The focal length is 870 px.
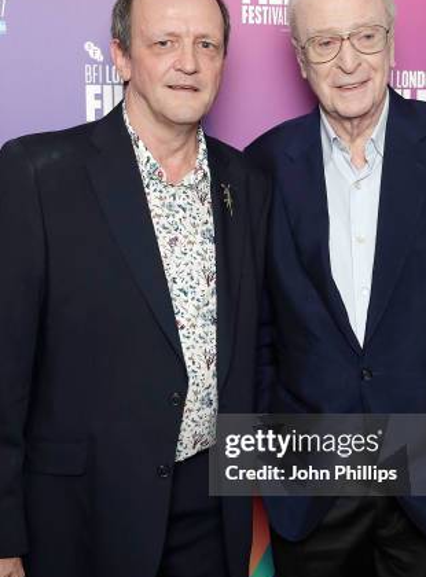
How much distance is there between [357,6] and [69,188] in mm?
754

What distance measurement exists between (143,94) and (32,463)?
798 mm

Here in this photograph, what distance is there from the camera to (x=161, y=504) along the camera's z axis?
177 cm

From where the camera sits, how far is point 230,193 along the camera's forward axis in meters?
1.91

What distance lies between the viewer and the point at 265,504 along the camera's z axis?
209 cm

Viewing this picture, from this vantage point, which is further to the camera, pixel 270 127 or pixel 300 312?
pixel 270 127

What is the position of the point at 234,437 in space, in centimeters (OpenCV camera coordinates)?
(5, 33, 191)

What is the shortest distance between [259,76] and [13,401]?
1.16 m

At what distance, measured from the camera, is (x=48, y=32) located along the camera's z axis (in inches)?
89.3

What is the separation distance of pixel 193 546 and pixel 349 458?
0.40 metres

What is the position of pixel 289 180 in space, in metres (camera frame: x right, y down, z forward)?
(0.18, -0.25, 2.02)

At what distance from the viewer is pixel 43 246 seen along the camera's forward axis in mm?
1695

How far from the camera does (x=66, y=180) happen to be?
174 centimetres

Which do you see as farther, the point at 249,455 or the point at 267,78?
the point at 267,78

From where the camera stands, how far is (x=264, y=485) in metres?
2.07

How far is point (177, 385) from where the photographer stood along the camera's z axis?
1.75m

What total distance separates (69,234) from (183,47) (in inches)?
17.9

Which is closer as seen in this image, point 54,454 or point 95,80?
point 54,454

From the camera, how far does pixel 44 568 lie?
1.80 meters

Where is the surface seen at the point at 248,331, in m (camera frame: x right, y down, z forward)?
(0.08, 0.09, 1.90)

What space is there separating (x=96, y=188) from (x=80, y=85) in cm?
65
